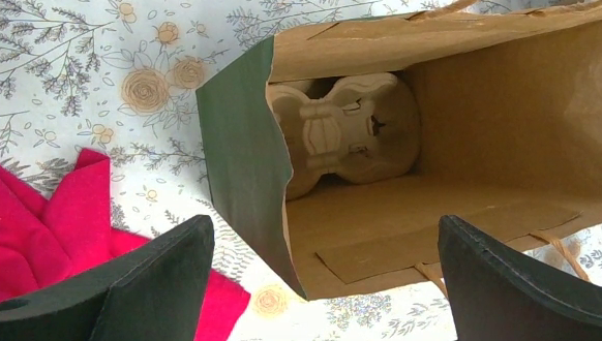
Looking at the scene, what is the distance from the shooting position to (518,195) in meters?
0.301

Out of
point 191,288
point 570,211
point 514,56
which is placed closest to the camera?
point 191,288

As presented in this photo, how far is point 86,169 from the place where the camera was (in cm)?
38.0

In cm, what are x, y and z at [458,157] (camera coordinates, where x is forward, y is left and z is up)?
(38.6, -14.1, 1.2)

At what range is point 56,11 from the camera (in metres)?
0.377

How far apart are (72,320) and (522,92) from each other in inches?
12.25

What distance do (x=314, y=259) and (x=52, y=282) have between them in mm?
241

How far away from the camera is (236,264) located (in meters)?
0.446

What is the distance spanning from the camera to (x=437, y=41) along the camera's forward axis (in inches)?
10.67

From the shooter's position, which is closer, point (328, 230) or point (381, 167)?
point (328, 230)

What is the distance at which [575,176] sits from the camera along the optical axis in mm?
273

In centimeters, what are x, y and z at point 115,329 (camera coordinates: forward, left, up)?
(8.4, 3.4, -2.9)

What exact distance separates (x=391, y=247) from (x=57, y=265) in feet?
0.890

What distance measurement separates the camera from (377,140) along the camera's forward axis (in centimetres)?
43.9

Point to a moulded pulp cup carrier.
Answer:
[348, 130]

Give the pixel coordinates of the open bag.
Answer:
(236, 157)

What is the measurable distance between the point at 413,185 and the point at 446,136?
0.056 metres

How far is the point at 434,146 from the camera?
0.420 metres

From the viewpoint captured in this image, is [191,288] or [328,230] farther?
[328,230]
